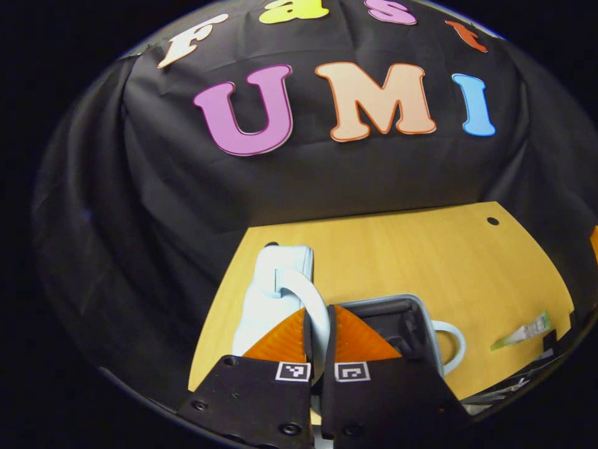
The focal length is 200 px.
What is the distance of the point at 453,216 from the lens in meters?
0.54

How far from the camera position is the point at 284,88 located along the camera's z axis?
0.42 m

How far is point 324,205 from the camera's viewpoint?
67.5 centimetres

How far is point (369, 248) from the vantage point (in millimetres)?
550

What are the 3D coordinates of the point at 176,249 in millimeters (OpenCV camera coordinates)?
(-566, 124, 786)

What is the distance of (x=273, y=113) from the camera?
465mm

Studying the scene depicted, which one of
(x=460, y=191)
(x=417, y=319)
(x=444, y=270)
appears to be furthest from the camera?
(x=460, y=191)

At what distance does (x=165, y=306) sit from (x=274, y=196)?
702mm

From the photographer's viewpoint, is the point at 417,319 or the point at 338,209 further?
the point at 338,209

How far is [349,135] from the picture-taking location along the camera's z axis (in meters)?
0.50

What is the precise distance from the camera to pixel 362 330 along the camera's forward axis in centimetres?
9.6

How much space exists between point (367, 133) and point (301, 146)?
19.7 centimetres

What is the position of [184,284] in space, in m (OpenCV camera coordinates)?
(-0.552, 0.313, 0.796)

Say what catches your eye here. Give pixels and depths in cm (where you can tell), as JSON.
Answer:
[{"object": "white loop handle", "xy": [303, 289], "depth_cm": 13.2}, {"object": "pale blue suitcase", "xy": [271, 280]}, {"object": "wooden table", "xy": [411, 250], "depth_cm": 49.5}]

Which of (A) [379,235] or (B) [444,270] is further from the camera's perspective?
(A) [379,235]

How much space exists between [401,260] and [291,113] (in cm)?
54.8

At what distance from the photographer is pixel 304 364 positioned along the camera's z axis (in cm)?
6.7

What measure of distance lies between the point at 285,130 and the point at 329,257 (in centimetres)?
43.0
